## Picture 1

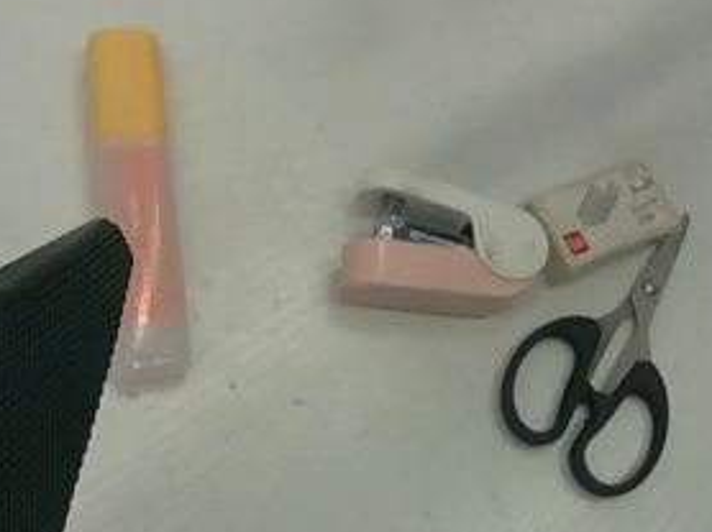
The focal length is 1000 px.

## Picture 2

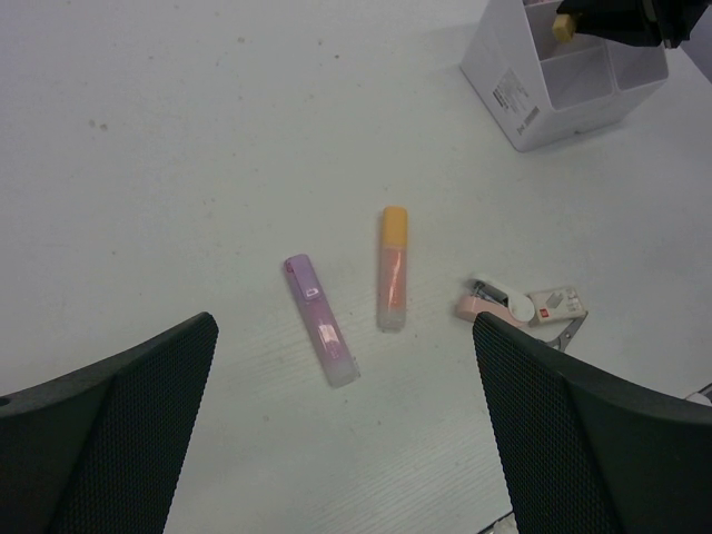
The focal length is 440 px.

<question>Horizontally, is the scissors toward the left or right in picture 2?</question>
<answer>right</answer>
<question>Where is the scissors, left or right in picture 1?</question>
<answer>right</answer>
